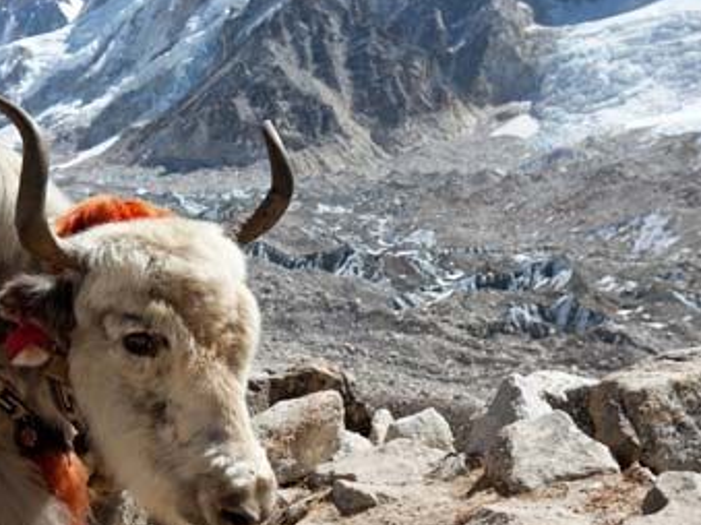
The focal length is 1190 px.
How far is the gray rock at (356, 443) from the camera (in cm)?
685.5
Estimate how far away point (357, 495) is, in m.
4.926
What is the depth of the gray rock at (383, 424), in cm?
794.3
